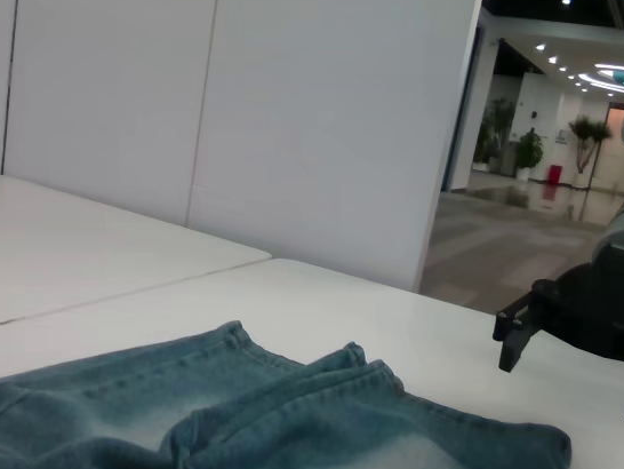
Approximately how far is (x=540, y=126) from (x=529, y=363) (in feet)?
14.854

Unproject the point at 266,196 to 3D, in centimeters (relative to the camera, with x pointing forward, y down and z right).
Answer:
(106.4, -5.9, -6.9)

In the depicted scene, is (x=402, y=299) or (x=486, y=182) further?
(x=486, y=182)

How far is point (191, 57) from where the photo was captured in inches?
42.95

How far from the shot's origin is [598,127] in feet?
16.421

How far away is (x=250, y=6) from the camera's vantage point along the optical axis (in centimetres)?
103.7

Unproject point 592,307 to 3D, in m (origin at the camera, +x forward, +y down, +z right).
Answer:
(0.446, 0.046, 0.178)

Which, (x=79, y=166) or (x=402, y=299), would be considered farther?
(x=79, y=166)

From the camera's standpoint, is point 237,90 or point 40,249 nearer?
point 40,249

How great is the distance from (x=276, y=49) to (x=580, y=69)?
4925 millimetres

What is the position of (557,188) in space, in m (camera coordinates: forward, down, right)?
(5.148, -0.339, 1.797)

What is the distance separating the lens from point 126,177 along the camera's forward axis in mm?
1172

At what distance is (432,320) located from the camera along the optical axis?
825 millimetres

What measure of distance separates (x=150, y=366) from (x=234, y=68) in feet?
2.056

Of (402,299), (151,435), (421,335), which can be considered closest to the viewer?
(151,435)

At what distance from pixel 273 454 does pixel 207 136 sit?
76.1cm

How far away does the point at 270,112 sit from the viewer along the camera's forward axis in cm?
104.4

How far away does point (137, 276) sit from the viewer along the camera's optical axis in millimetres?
800

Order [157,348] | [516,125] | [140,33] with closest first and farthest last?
[157,348] < [140,33] < [516,125]

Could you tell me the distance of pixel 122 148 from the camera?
1.168 m

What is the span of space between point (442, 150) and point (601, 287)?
524 mm

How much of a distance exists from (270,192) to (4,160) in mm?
546

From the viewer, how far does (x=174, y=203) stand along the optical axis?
1137 millimetres
